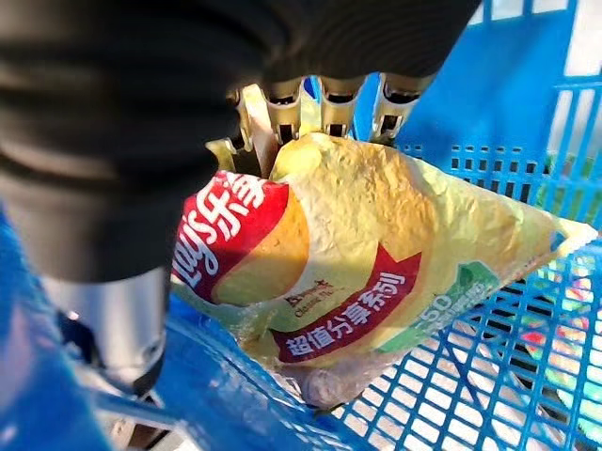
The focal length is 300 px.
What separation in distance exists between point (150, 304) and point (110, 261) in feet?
0.060

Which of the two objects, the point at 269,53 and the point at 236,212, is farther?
the point at 236,212

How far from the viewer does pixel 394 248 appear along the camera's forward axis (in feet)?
0.348

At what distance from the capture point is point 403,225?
0.104m

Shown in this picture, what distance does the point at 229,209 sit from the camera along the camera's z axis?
0.341 ft

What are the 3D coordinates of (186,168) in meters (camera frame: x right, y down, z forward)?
(-0.021, -0.015, 0.063)

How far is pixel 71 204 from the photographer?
0.055m

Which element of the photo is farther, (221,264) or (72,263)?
(221,264)

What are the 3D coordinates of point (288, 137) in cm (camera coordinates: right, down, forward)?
(0.1, -4.3, 12.5)

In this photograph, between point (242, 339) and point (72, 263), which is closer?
point (72, 263)

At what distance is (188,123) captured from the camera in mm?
57

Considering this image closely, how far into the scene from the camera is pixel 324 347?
5.01 inches

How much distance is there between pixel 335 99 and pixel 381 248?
0.057 metres

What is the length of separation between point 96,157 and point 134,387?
0.072 metres

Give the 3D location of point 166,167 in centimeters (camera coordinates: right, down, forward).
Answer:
(-2.4, -1.5, 6.0)

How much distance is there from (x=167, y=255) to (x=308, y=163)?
0.054m

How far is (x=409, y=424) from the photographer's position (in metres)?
0.205

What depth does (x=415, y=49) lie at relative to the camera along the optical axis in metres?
0.076

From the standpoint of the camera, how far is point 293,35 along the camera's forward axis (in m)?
0.063

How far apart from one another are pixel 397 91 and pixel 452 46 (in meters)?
0.025

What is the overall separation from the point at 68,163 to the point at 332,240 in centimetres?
7.1
